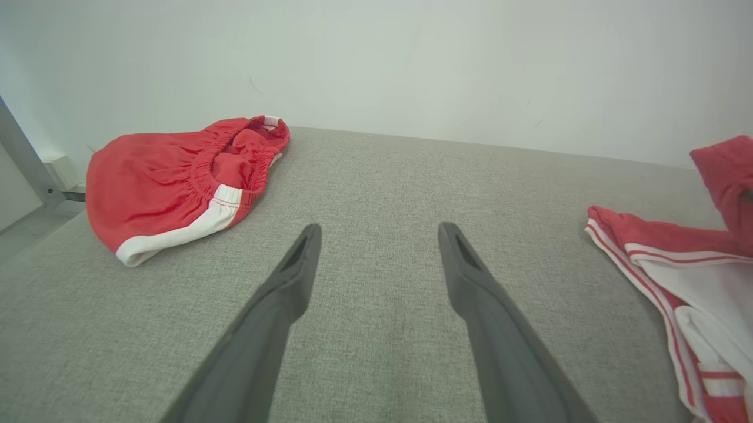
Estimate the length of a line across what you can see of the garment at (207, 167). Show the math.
Physical size ≈ 22.3 cm
Endpoints: (89, 217), (289, 133)
Size in the image = √((289 − 89)² + (217 − 133)²) = 217 px
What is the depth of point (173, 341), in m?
0.17
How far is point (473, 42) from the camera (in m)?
0.51
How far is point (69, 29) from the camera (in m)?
0.53
